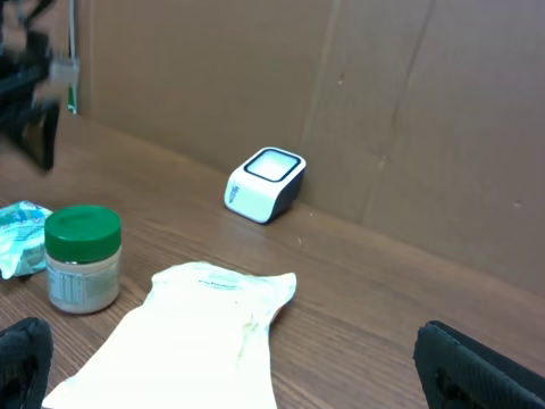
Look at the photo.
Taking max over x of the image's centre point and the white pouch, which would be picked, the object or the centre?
the centre
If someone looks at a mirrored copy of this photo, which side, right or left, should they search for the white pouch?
right
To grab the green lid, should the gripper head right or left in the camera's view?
left
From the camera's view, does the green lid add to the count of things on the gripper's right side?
no
